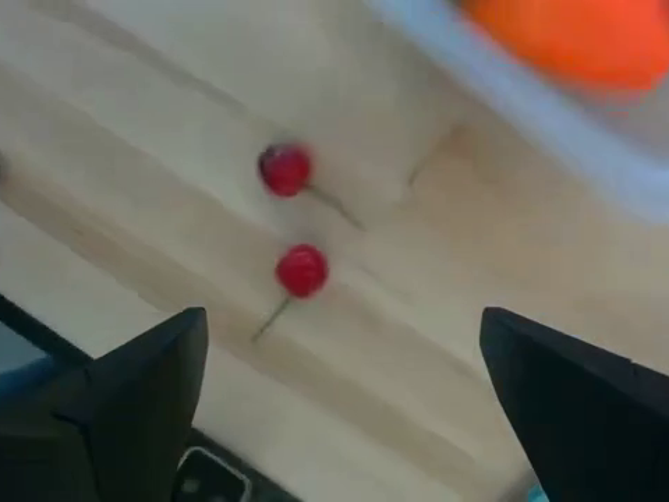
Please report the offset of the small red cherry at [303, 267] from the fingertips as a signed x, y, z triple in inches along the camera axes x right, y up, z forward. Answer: -0.6, 0.4, 3.8
